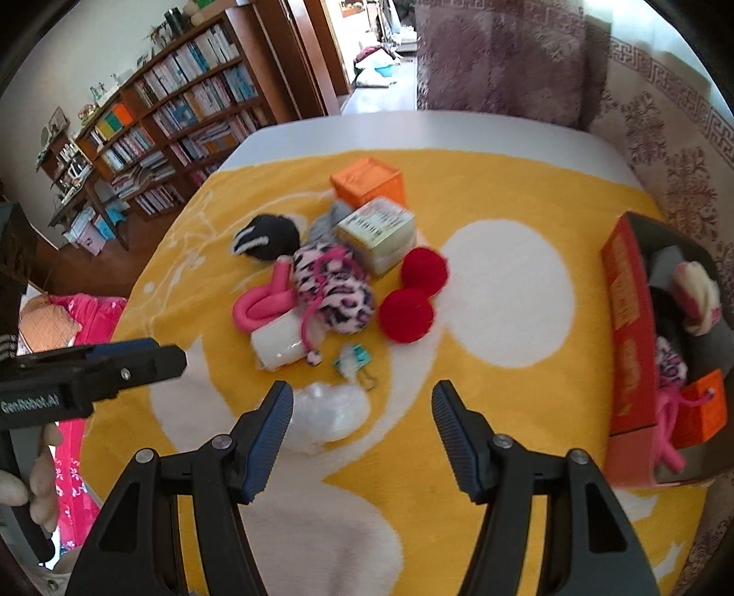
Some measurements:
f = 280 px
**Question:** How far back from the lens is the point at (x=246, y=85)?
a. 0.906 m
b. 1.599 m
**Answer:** a. 0.906 m

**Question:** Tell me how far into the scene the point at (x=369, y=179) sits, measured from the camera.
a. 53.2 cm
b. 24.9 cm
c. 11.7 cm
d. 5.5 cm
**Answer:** b. 24.9 cm

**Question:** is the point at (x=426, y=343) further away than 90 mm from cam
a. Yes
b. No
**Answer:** a. Yes

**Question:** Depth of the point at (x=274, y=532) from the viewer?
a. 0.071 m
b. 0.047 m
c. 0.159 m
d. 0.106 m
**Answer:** c. 0.159 m

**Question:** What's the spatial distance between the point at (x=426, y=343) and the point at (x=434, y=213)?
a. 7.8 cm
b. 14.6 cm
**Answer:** b. 14.6 cm

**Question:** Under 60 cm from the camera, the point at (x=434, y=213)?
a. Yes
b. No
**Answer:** a. Yes

